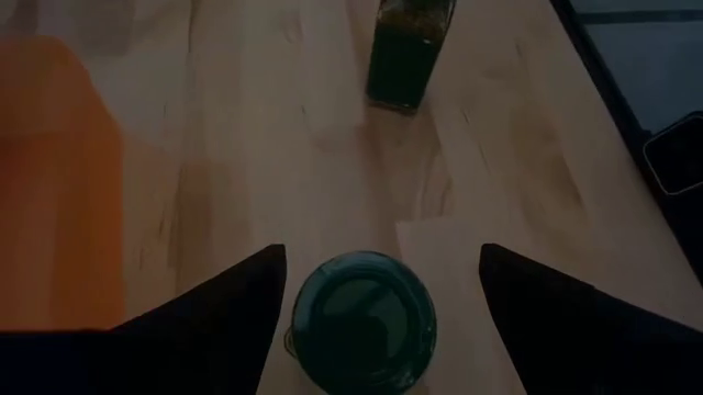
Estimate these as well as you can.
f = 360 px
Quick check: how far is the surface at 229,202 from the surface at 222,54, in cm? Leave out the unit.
13.2
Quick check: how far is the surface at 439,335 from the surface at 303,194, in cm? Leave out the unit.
12.3
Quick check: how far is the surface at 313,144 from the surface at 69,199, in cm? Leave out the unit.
16.2
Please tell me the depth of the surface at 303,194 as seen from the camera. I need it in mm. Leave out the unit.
240
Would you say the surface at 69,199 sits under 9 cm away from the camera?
No
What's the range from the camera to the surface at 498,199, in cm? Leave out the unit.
25.0
